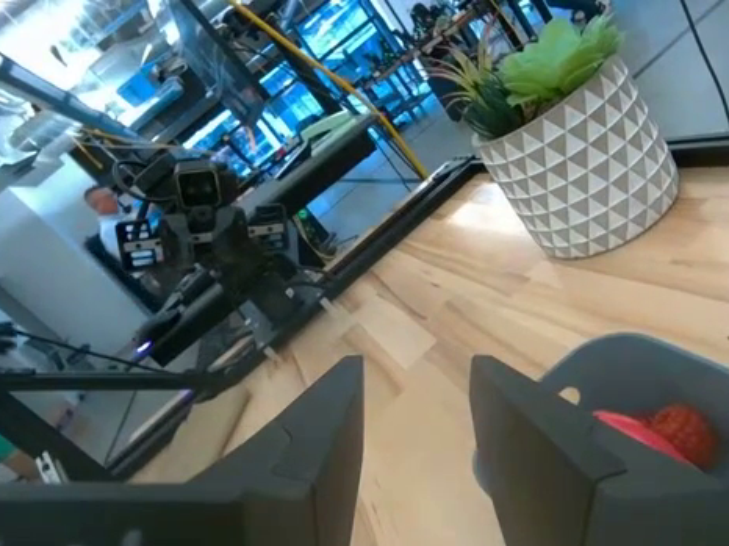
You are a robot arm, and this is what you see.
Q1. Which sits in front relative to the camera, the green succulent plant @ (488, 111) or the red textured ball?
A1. The red textured ball.

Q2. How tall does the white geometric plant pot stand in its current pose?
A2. Around 117 millimetres.

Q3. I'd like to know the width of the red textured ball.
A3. Around 18 millimetres.

